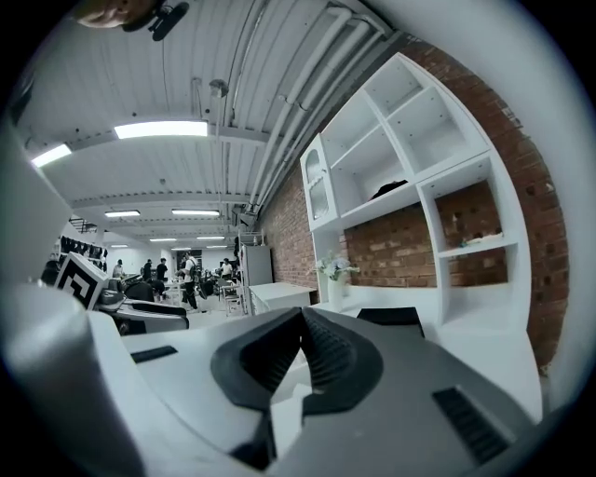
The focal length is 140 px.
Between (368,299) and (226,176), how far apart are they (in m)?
2.952

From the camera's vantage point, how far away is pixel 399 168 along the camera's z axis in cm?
61.0

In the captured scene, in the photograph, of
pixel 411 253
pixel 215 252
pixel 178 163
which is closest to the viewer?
pixel 411 253

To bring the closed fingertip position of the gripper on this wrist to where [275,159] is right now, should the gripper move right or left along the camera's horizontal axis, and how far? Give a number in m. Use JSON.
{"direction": "left", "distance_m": 0.346}

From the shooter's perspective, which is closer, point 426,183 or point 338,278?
point 426,183

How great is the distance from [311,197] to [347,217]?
331 millimetres

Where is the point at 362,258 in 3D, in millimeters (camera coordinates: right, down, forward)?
(432, 138, 928)

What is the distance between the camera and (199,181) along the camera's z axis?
93.04 inches

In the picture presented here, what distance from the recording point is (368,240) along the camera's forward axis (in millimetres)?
888

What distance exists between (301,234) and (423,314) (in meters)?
1.440

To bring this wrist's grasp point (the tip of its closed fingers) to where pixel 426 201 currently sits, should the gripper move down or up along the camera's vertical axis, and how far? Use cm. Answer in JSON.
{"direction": "up", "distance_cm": 17.8}

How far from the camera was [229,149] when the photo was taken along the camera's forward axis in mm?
1830

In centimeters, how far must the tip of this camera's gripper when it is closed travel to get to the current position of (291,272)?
194.7

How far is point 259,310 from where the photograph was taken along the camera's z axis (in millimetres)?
1760

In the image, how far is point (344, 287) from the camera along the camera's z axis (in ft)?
3.292

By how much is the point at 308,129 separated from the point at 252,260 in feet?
7.600

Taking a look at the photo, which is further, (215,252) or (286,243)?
(215,252)

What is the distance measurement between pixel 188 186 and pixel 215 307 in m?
3.024

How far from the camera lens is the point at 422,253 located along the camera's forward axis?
0.581 m

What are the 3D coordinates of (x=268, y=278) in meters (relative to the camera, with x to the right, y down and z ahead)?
(-0.634, 0.778, 2.686)

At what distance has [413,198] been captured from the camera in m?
0.513

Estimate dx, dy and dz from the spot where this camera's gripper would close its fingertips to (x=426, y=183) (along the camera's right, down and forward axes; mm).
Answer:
(414, -234, 243)

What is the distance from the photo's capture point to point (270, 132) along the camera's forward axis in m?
1.684

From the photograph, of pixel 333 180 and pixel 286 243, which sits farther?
pixel 286 243

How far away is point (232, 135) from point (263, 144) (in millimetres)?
420

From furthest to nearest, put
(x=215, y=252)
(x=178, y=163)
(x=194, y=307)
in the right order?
(x=215, y=252) > (x=194, y=307) > (x=178, y=163)

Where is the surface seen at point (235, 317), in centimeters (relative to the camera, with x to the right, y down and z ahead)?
(-135.0, 161.5, 252.3)
